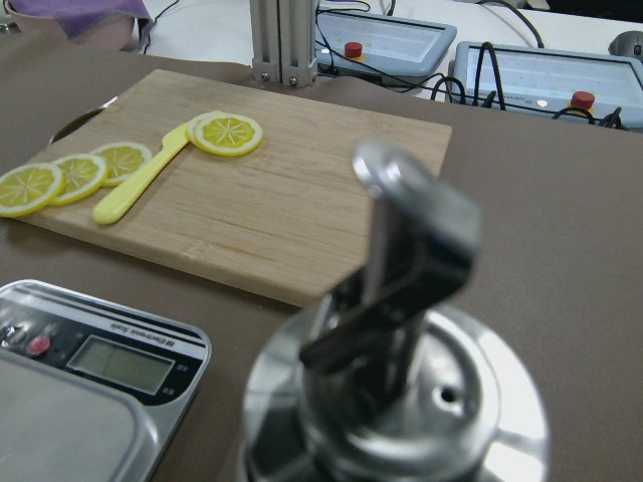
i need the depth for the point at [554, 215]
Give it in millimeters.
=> About 374 millimeters.
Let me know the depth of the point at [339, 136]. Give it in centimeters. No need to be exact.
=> The point at [339, 136] sits about 42 centimeters away.
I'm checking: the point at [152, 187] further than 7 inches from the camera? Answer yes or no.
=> yes
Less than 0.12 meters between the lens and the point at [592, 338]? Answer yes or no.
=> no
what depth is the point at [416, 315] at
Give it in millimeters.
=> Estimated at 140 millimeters.
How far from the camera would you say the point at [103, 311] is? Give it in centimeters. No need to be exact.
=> About 27 centimeters from the camera.
